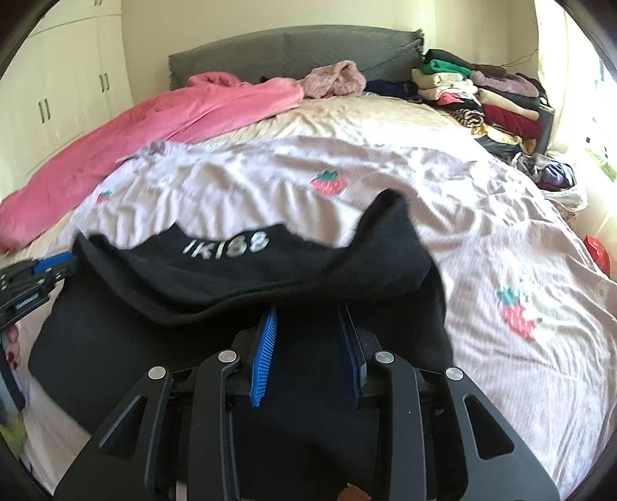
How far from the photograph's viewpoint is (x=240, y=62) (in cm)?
139.0

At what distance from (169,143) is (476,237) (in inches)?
30.13

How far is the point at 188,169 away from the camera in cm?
38.6

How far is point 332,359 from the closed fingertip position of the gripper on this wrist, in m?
0.042

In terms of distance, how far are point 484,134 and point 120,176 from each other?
1.722 m

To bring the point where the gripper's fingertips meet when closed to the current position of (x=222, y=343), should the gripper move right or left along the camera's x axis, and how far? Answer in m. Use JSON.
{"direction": "left", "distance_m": 0.063}

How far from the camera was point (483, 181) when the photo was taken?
33.8 cm

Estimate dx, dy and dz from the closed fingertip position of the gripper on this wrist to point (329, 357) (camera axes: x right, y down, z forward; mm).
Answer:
(14, 33, 17)

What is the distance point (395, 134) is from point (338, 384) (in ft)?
2.214

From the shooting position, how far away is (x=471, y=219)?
250 millimetres

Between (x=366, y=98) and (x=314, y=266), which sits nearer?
(x=314, y=266)

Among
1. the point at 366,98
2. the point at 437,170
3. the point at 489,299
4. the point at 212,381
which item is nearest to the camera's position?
the point at 212,381

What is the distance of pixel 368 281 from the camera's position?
112mm

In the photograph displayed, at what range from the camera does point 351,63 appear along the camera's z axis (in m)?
1.176

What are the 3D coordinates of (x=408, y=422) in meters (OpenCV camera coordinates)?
(0.026, 0.044, 0.045)

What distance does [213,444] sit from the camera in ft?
0.128

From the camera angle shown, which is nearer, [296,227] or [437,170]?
[296,227]

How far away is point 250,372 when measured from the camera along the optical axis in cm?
7.0

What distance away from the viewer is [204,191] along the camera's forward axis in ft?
1.101

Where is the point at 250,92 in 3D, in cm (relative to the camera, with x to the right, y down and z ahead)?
(-22.5, -64.1, 77.0)

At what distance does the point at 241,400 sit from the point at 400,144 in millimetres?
625

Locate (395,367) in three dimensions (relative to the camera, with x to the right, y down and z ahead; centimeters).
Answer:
(3.0, 3.8, 6.9)

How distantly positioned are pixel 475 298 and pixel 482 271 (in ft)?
0.129

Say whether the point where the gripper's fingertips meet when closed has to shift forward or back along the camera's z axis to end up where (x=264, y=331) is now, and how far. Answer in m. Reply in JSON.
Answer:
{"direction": "back", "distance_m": 0.036}

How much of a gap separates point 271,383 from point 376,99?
56.48 inches

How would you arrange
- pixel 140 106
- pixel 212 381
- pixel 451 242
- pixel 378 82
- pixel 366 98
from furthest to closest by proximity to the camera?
1. pixel 378 82
2. pixel 366 98
3. pixel 140 106
4. pixel 451 242
5. pixel 212 381
